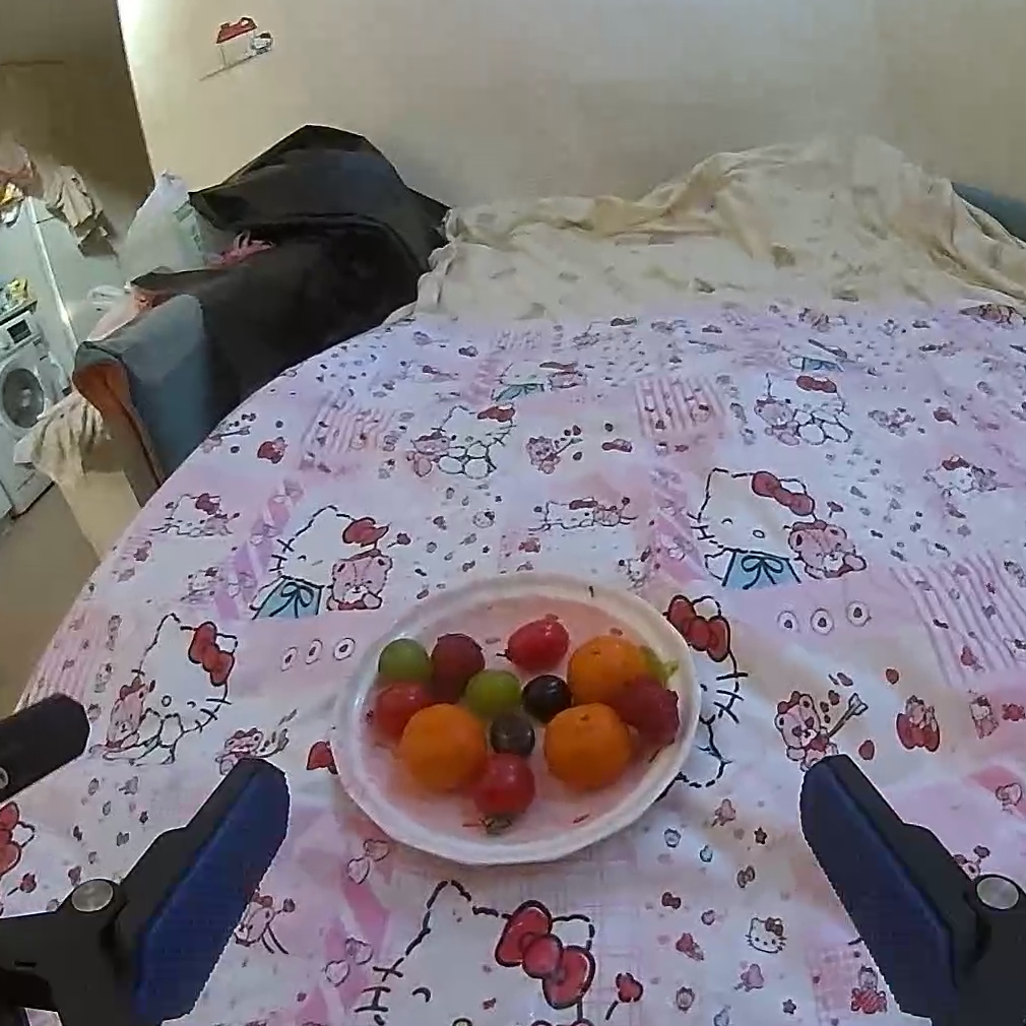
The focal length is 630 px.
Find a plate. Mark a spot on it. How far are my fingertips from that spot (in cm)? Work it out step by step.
Where the fingertips would meet: pixel (548, 757), depth ≈ 12.9 cm
Plate: pixel (560, 823), depth ≈ 28.6 cm
Forward = object depth − fingertip depth = 28.6 − 12.9 = 15.7 cm
Right of the fingertips ≈ 0.7 cm
Down from the fingertips ≈ 7.8 cm
Total distance = √(forward² + right² + down²) = √(15.7² + 0.7² + 7.8²) = 17.5 cm
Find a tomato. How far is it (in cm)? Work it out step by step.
Pixel: (537, 644)
Edges: (509, 660), (566, 631)
Span in the image = √((566 − 509)² + (660 − 631)²) = 64 px
Physical span ≈ 3.8 cm
Distance from the camera = focal length × physical span / span in the image = 630 × 3.8 / 64 = 37.4 cm
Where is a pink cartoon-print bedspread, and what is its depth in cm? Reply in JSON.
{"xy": [926, 553], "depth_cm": 36.6}
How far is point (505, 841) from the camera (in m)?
0.276
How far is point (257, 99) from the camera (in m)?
1.154
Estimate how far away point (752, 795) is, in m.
0.268
